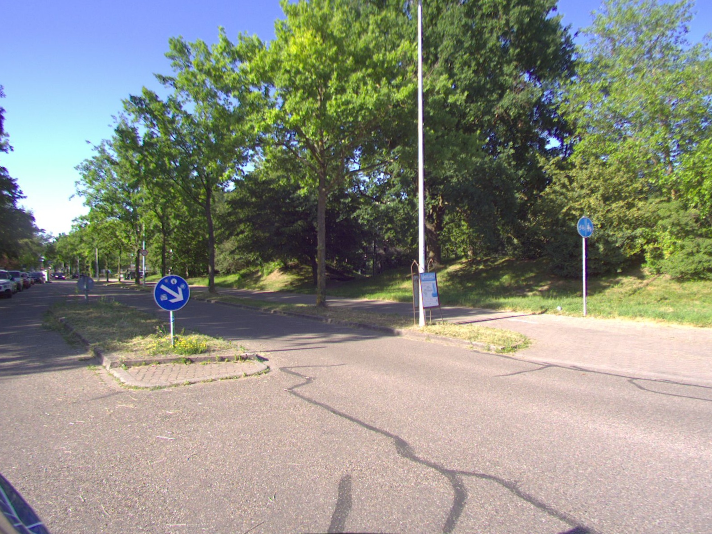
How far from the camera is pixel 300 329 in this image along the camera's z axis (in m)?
11.4

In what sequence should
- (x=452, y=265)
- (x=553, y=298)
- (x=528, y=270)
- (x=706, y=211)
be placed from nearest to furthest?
1. (x=553, y=298)
2. (x=706, y=211)
3. (x=528, y=270)
4. (x=452, y=265)

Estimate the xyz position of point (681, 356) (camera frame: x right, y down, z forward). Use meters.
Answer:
(5.58, 1.49, 7.69)

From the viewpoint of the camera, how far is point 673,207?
17565 mm

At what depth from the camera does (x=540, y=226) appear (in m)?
20.5

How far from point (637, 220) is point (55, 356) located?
22.8 metres

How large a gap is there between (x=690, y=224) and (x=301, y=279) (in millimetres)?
23458

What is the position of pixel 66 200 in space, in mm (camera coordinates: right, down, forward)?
(-28341, -6351, 43102)

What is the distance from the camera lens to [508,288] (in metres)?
20.3

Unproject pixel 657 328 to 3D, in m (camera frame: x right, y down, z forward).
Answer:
(6.93, 1.38, 10.30)

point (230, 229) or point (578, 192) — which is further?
point (230, 229)

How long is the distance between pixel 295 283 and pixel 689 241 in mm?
23204

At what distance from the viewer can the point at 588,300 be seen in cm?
1495

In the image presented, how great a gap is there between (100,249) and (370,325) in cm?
6373

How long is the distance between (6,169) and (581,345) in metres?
32.3

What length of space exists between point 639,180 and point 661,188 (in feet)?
7.50

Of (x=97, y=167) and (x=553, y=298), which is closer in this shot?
(x=553, y=298)

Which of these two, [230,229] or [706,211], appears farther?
[230,229]

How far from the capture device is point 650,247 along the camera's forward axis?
2091cm

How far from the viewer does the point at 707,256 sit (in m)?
16.4

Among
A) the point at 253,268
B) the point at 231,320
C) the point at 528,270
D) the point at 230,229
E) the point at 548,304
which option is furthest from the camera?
the point at 253,268

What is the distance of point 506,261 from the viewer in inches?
957

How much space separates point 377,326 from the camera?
1188 cm
